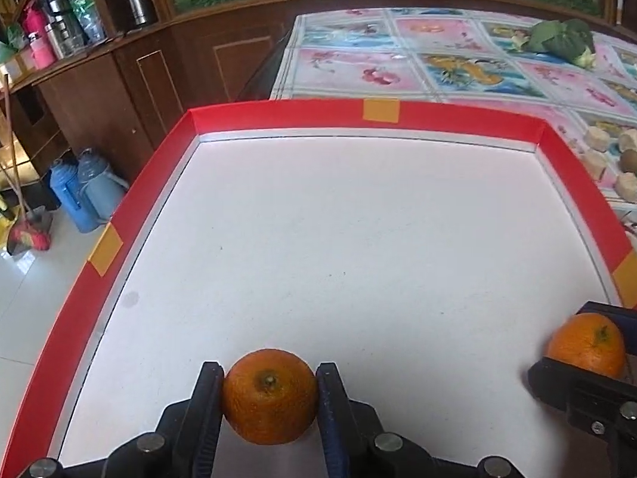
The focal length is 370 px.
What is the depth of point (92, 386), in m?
0.14
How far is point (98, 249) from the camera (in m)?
0.16
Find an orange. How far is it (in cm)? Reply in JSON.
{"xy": [268, 397], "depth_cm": 10.1}
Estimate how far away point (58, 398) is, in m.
0.13
